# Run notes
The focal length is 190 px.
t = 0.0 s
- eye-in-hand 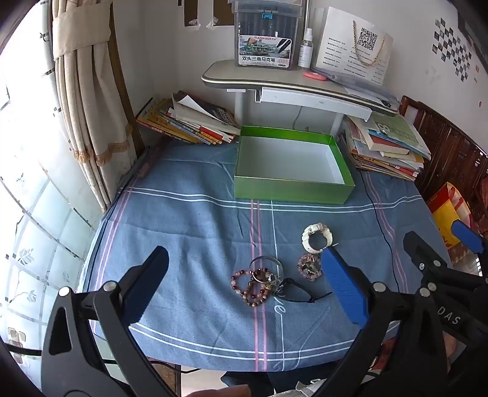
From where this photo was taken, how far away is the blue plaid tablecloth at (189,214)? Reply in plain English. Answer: Looks like 41 cm.
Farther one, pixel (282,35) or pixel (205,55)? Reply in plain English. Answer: Pixel (205,55), it's more distant.
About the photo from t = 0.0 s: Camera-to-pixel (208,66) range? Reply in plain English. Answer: Somewhere near 49 cm.
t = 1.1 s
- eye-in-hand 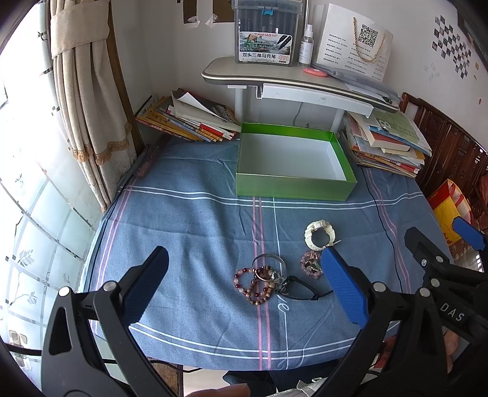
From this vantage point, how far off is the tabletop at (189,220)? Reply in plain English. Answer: I'd say 39 cm.
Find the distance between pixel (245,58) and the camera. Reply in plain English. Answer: Roughly 36 cm.
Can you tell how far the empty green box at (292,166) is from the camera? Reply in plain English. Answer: Maybe 49 cm.
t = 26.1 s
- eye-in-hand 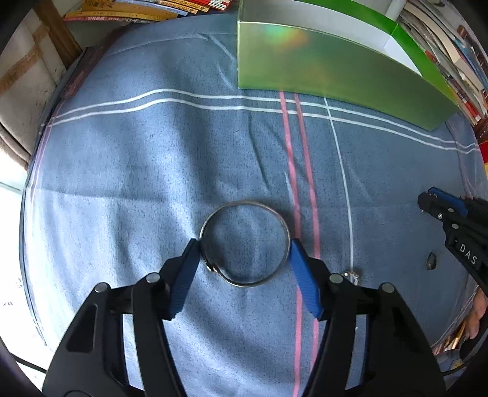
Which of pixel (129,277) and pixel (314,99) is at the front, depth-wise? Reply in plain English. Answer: Looks like pixel (129,277).
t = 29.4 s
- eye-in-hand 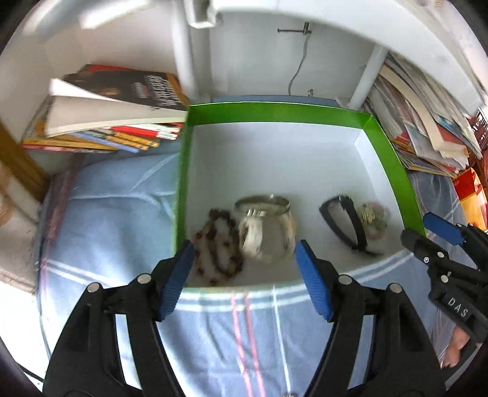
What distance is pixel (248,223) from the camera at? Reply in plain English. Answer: 18 cm from the camera.
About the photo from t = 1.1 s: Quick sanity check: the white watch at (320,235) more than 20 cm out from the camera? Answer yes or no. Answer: Yes
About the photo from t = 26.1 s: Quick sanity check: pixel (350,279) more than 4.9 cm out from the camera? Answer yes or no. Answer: Yes
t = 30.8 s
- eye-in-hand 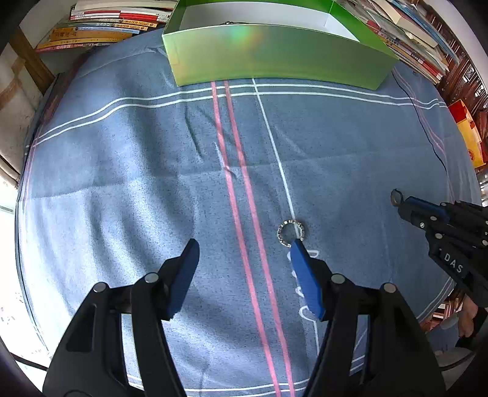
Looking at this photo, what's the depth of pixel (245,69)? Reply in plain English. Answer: It's roughly 17 cm from the lens.
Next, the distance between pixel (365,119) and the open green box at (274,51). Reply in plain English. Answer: I get 13 cm.
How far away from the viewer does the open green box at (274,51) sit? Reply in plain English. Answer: Around 15 cm.
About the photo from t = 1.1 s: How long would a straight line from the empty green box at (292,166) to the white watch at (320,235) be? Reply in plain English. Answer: Close to 21 cm.
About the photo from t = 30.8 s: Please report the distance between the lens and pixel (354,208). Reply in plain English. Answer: About 15 cm from the camera.
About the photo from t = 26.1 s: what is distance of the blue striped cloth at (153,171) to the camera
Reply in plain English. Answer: Maybe 14 cm.
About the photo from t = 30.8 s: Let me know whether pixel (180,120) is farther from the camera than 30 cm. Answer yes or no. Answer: No
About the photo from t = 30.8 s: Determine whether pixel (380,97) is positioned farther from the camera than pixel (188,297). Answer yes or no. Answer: Yes
